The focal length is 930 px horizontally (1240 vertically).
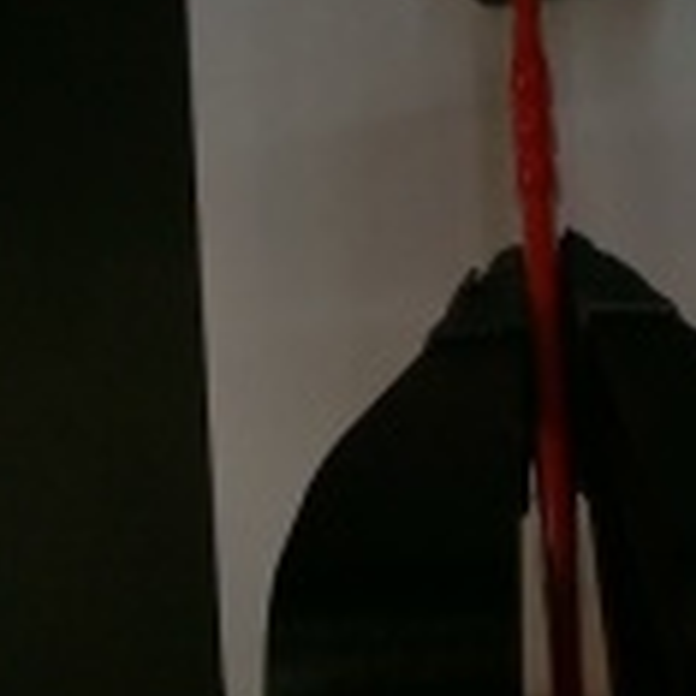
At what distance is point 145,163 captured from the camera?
252 mm

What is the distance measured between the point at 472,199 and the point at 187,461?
0.306ft

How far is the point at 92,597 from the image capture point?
0.889ft

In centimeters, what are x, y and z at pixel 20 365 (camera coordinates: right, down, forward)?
(-9.0, 0.3, 27.8)

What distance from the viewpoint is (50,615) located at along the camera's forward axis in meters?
0.28

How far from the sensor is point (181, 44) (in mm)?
244

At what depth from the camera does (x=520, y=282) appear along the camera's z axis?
0.395 feet

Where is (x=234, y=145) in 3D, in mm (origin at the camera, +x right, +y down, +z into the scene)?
(-28, -38, 239)

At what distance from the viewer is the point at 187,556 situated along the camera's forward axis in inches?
10.03

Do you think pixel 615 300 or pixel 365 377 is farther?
pixel 365 377

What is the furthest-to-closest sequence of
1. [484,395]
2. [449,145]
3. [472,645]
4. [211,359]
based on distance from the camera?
[211,359], [449,145], [484,395], [472,645]

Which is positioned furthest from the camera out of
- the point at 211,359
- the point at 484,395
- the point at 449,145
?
the point at 211,359

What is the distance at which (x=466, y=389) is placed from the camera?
3.90 inches

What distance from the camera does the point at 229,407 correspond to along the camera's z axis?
24.5 cm

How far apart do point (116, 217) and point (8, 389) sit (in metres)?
0.05

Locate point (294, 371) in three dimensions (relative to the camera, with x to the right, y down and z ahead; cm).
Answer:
(-1.2, 0.4, 23.5)

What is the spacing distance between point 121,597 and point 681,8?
0.18 metres

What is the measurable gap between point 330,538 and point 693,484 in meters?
0.03

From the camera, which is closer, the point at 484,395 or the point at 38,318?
the point at 484,395

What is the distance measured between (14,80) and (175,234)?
0.06 m

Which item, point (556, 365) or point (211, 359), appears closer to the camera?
point (556, 365)

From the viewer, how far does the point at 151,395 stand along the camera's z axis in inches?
10.10

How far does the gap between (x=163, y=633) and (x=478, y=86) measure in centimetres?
13.6
